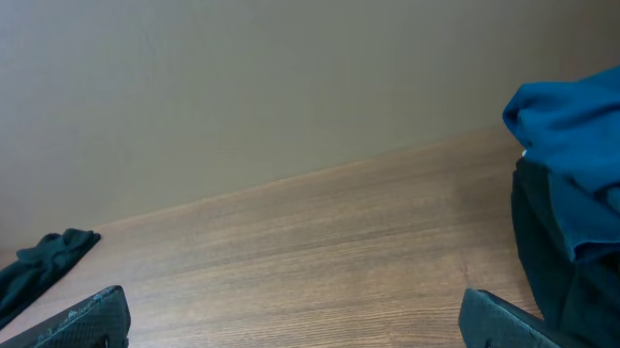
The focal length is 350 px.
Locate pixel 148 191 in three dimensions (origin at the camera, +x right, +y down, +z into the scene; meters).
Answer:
(-0.330, 0.035, 0.698)

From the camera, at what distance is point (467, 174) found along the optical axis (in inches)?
18.87

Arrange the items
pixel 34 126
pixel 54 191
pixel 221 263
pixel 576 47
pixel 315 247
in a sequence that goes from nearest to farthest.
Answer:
pixel 315 247
pixel 221 263
pixel 576 47
pixel 34 126
pixel 54 191

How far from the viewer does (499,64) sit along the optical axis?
0.534m

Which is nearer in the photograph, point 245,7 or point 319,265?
point 319,265

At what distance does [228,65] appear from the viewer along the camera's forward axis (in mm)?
566

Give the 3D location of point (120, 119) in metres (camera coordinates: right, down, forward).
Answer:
(-0.349, -0.100, 0.628)

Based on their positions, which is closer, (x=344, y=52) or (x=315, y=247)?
(x=315, y=247)

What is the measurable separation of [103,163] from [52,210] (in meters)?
0.200

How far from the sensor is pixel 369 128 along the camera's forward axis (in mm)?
598

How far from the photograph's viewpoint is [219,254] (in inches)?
19.27

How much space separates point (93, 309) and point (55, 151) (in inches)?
29.70

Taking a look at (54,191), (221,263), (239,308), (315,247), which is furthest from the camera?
(54,191)

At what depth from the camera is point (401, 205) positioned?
1.510 ft

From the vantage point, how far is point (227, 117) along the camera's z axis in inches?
24.01

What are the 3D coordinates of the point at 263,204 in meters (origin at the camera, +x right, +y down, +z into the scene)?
(-0.079, 0.053, 0.589)

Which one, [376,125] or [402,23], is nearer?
[402,23]

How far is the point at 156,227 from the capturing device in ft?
2.109

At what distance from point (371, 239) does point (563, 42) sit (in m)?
0.416

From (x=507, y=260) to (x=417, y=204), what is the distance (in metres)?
0.141

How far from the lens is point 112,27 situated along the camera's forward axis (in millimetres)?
551

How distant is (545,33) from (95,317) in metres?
0.631

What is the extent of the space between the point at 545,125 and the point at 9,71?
81.3 centimetres
